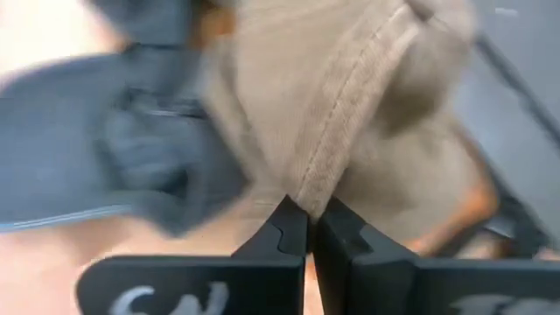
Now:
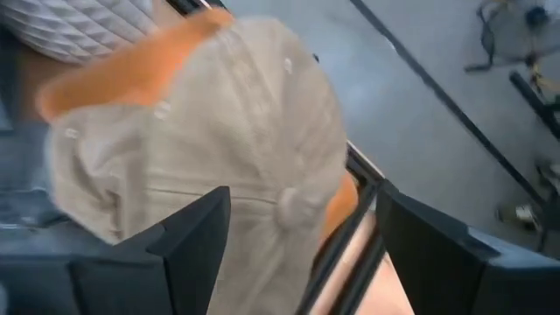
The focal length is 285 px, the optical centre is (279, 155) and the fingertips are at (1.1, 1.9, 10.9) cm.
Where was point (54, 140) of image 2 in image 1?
[218, 65]
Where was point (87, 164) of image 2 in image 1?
[237, 84]
